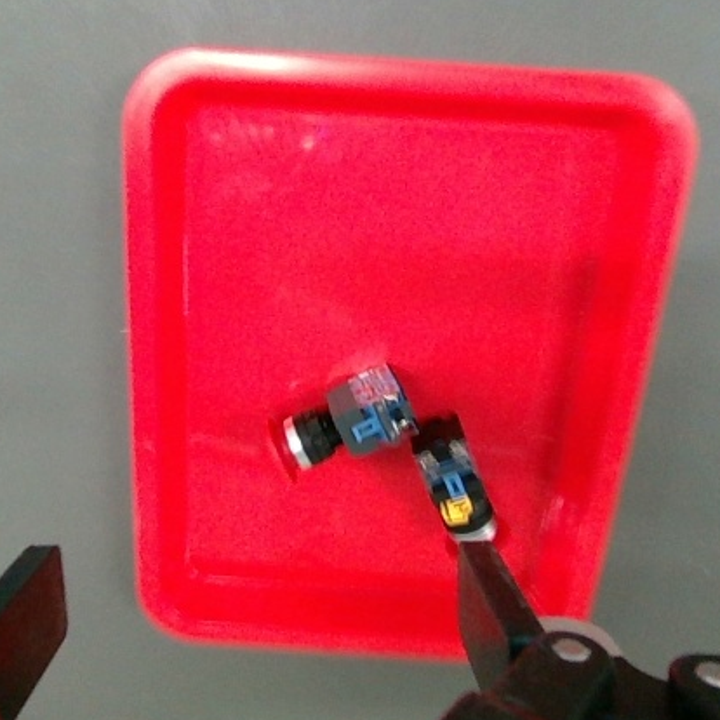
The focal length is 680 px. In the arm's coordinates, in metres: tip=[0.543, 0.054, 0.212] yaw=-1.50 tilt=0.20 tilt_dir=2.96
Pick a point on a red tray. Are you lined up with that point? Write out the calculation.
Red tray: at (461, 225)
Going straight down, the gripper lands at: (306, 336)
Gap right in the image: about 0.082 m
Gap up in the image: about 0.060 m
Image right, in the arm's axes = (cos(yaw), sin(yaw)) = (cos(-1.50), sin(-1.50)) = (0.071, -0.997)
Image up, in the arm's axes = (-sin(yaw), cos(yaw)) = (0.997, 0.071)
Move = gap right * image right + gap up * image up = 0.082 * (0.071, -0.997) + 0.060 * (0.997, 0.071) = (0.066, -0.077) m
New position = tip + move = (0.543, 0.054) + (0.066, -0.077) = (0.609, -0.023) m
Distance to move = sqrt(0.066^2 + (-0.077)^2) = 0.101 m
Lined up (within 0.02 m)? 0.101 >= 0.02, so no
